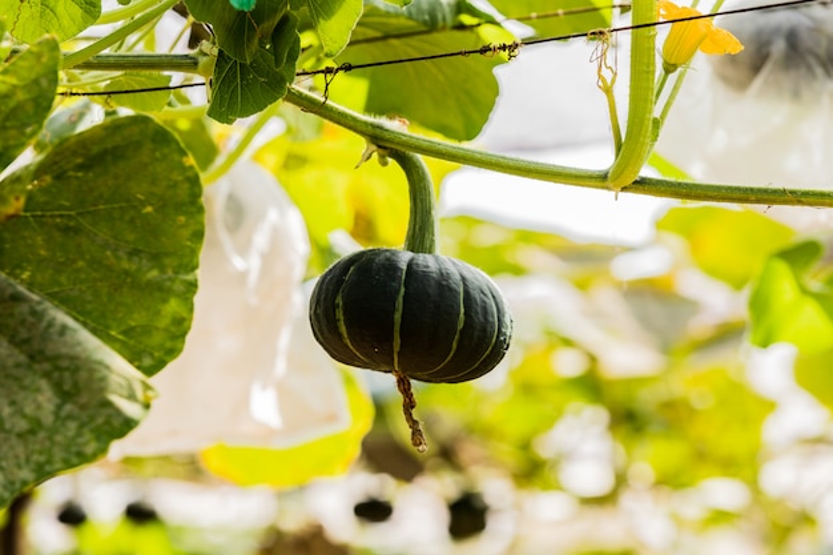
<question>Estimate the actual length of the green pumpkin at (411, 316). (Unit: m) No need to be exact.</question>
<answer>0.13m.</answer>
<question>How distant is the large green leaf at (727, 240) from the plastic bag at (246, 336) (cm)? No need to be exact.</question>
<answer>111cm.</answer>
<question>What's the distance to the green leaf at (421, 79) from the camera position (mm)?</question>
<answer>1340mm.</answer>
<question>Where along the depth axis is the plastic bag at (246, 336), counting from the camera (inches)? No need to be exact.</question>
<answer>60in.</answer>
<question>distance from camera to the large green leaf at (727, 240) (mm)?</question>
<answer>2437mm.</answer>
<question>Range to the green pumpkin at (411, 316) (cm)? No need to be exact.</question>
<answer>106cm.</answer>
